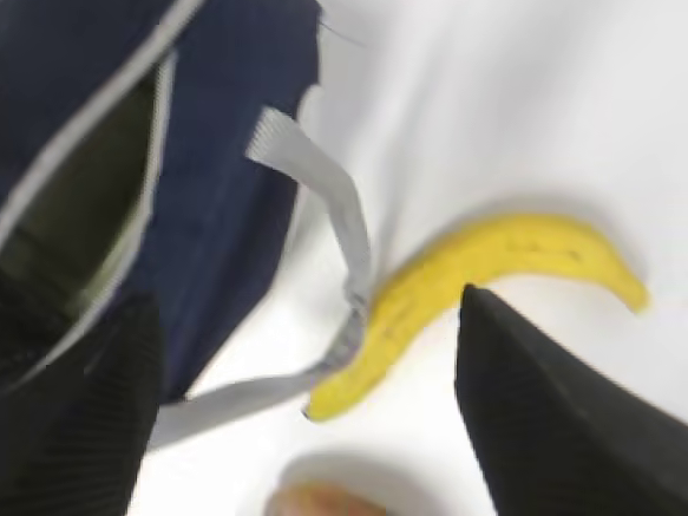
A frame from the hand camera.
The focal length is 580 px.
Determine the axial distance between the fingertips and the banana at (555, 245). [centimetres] About 16.3 centimetres
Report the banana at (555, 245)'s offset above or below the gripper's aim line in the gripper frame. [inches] 2.6 inches down
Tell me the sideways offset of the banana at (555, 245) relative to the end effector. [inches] 5.1 inches right
